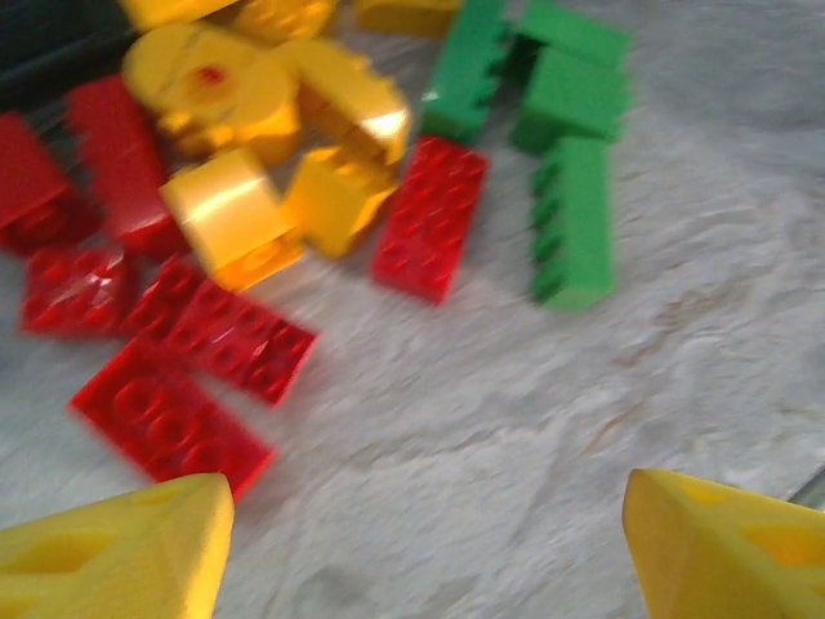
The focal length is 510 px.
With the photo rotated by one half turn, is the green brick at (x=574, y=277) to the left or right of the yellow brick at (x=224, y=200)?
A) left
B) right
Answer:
A)
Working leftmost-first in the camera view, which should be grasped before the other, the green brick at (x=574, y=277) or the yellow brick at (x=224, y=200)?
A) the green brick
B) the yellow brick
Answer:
B)
